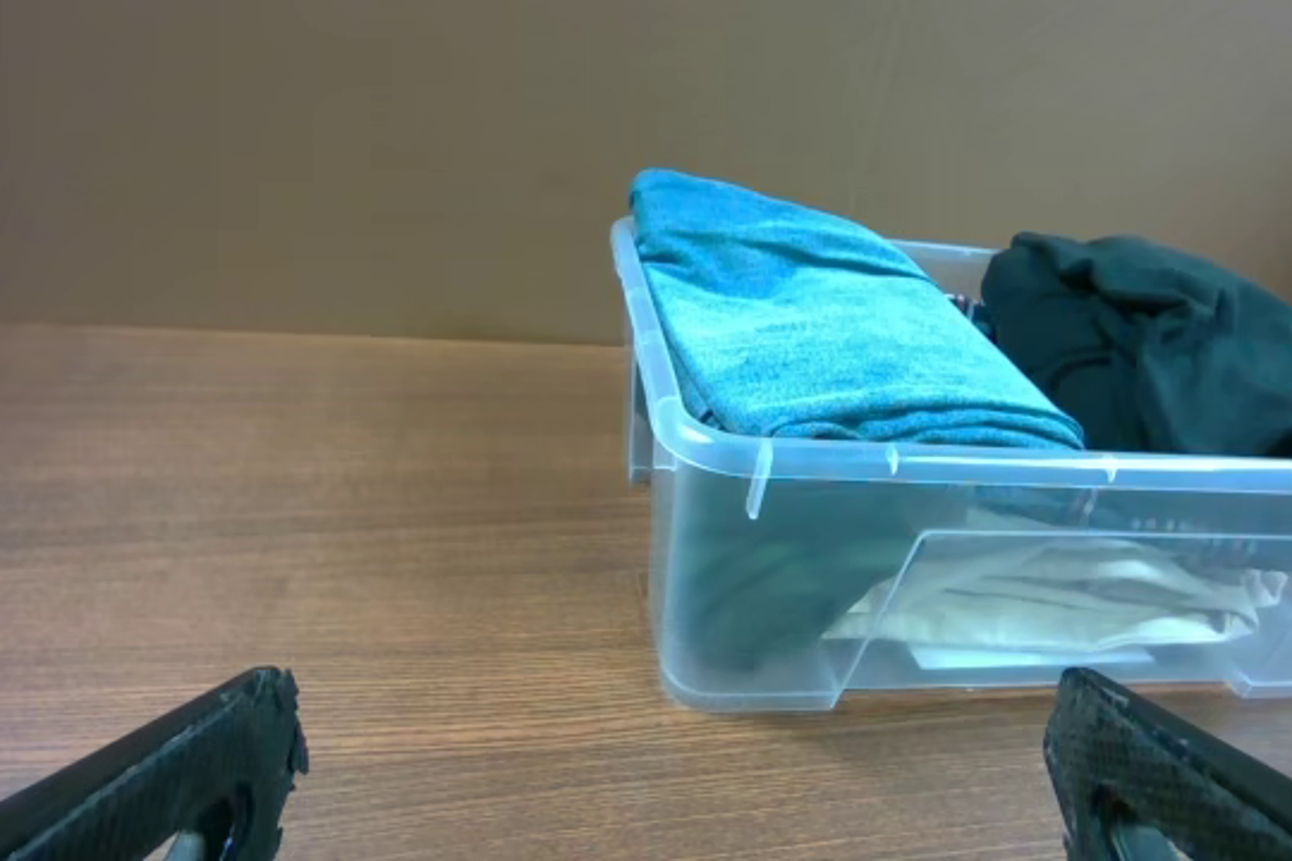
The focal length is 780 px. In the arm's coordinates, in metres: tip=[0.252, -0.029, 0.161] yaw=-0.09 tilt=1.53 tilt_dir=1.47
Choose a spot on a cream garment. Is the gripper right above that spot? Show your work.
Cream garment: at (1037, 601)
Going straight down, the gripper lands: below the picture
Error right in the picture ≈ 0.162 m
Error up in the picture ≈ 0.177 m
Picture right, in the arm's axes = (cos(yaw), sin(yaw)) = (cos(-0.09), sin(-0.09)) = (0.996, -0.090)
Picture up, in the arm's axes = (-sin(yaw), cos(yaw)) = (0.090, 0.996)
Move = error right · picture right + error up · picture up = 0.162 · (0.996, -0.090) + 0.177 · (0.090, 0.996) = (0.177, 0.162) m
Target = tip + move = (0.252, -0.029) + (0.177, 0.162) = (0.429, 0.133) m
Distance to move = √(0.177² + 0.162²) = 0.240 m
Lined up (within 0.02 m)? 0.240 ≥ 0.02, so no
